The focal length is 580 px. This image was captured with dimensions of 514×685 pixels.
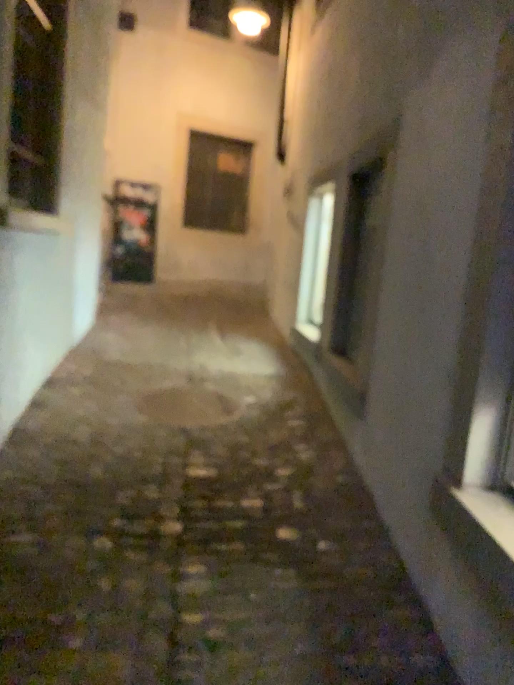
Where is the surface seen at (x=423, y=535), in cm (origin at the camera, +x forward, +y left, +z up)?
(195, -56, -67)

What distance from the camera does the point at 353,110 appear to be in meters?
3.80

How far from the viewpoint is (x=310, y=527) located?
238 cm

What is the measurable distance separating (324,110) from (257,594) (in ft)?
12.7

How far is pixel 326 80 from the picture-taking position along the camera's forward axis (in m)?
4.61

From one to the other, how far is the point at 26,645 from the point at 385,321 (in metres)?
1.86

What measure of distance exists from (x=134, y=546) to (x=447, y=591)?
1093mm

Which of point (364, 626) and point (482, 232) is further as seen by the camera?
point (364, 626)

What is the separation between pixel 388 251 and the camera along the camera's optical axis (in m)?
2.70

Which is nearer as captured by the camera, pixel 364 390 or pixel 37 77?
pixel 364 390

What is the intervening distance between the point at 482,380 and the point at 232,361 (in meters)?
3.30

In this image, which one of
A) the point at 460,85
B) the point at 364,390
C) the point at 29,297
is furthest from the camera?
the point at 29,297

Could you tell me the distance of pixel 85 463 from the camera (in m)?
2.78

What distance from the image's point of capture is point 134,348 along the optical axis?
4914 millimetres

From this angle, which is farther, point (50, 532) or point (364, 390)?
point (364, 390)

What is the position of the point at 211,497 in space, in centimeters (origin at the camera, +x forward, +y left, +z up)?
(258, 20, -72)

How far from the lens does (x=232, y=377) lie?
14.5 feet

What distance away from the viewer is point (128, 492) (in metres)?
2.54

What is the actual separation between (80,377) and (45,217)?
1150 mm

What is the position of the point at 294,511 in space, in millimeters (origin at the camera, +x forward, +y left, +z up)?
(2500, -165, -754)

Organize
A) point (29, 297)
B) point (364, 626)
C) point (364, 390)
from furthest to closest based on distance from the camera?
1. point (29, 297)
2. point (364, 390)
3. point (364, 626)

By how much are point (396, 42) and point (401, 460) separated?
2.00 meters

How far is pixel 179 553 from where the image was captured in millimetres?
2129
